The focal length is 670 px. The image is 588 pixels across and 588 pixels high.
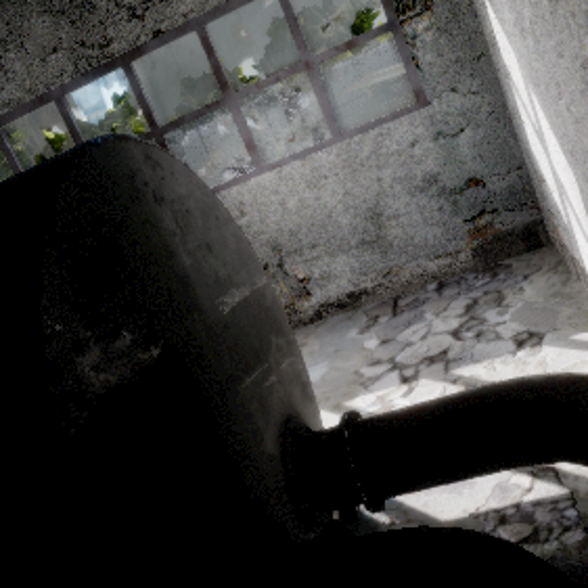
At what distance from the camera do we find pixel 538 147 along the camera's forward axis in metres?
8.02

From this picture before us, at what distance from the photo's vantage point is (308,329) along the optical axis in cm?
1103

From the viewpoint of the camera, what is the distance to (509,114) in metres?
9.66

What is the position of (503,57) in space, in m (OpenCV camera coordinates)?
(2.56, -2.92, 8.32)

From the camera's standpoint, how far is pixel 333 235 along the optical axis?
1065cm

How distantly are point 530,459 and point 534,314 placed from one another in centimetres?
413

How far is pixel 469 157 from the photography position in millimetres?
9944

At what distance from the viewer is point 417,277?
10.7 meters

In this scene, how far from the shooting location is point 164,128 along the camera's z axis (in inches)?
414

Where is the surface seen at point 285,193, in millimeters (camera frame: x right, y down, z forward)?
(-148, -1595, 10532)

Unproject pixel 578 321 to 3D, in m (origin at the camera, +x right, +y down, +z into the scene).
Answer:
(3.19, 0.30, 7.67)

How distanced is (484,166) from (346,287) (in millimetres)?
2809

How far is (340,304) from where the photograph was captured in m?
11.0

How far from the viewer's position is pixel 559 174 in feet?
23.6
